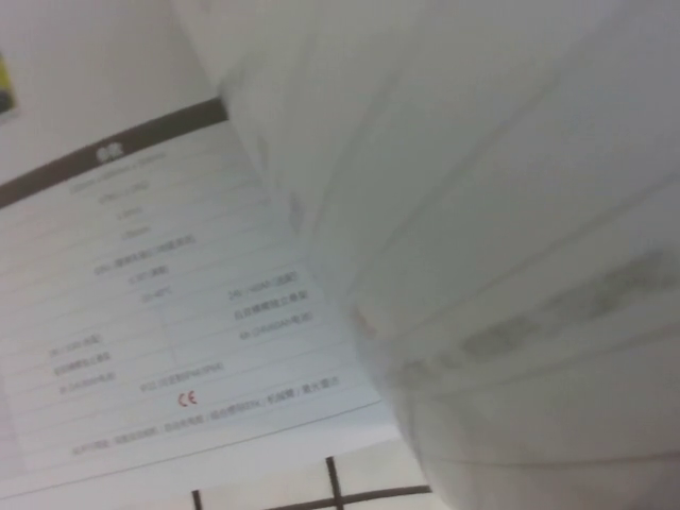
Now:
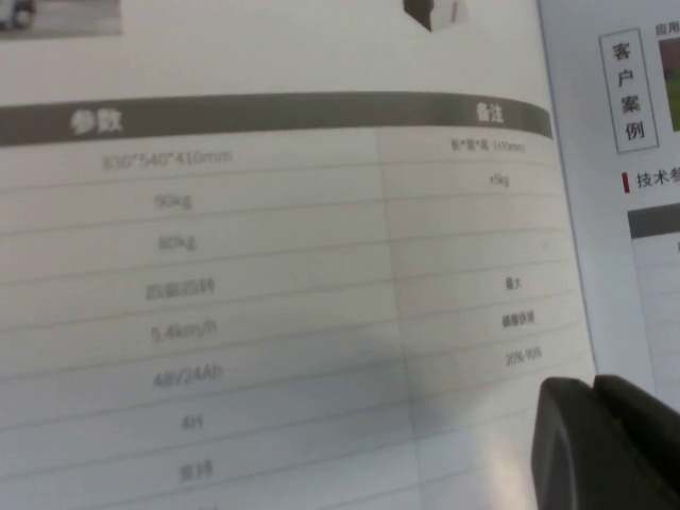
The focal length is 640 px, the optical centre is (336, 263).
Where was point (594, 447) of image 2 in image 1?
on the gripper
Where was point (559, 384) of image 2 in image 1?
on the gripper
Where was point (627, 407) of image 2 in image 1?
on the gripper
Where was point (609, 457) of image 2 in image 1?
on the gripper
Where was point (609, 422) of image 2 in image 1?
on the gripper
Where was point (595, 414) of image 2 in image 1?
on the gripper
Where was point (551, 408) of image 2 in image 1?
on the gripper
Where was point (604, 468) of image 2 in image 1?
on the gripper
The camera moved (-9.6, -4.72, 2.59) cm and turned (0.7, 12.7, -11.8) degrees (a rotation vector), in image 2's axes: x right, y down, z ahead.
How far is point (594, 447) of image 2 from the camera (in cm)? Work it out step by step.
In image 1: it moves with the camera, so can't triangulate
Depth ≈ 8.7 cm
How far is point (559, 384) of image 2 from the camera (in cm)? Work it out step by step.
In image 1: it moves with the camera, so can't triangulate
Depth ≈ 10.7 cm
